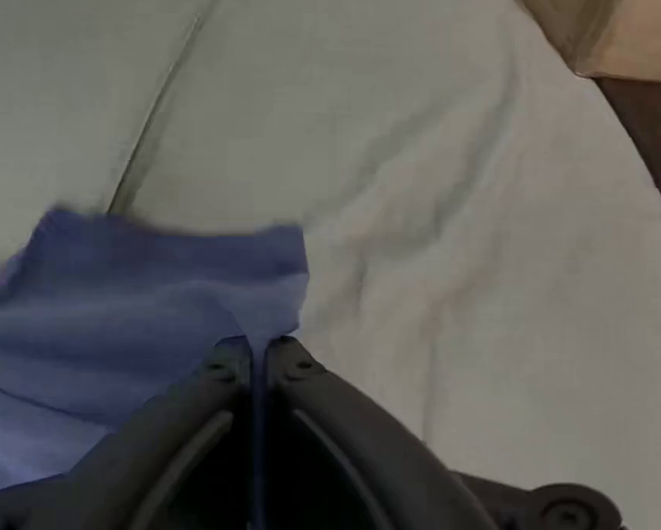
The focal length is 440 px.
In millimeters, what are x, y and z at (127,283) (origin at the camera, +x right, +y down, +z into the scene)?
(-114, 14, 232)

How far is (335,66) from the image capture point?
0.332 metres

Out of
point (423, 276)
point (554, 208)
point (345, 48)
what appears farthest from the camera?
point (345, 48)

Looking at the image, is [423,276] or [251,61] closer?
[423,276]

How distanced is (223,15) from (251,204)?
0.205 meters

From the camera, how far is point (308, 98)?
0.315 metres

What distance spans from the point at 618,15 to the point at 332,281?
13.93 inches

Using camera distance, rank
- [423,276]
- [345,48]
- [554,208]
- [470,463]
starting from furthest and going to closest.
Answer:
[345,48] > [554,208] > [423,276] > [470,463]

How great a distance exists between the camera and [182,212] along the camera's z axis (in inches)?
10.54

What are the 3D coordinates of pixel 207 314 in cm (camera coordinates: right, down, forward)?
(-6.5, 2.9, 23.3)

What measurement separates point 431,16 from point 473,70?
80mm

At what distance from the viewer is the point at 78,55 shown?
0.312 metres

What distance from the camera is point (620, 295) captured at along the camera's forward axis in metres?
0.281

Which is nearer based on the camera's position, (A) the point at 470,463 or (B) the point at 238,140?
(A) the point at 470,463

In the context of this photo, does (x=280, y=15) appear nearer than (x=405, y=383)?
No

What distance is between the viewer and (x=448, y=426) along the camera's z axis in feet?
0.784

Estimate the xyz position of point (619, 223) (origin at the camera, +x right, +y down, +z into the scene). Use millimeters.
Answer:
(231, -19, 305)

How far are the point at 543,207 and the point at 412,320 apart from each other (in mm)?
135

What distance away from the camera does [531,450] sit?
0.779 feet

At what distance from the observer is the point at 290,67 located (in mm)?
326

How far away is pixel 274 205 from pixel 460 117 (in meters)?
0.166

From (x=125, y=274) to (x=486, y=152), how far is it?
0.868 feet

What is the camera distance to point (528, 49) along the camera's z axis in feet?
1.227
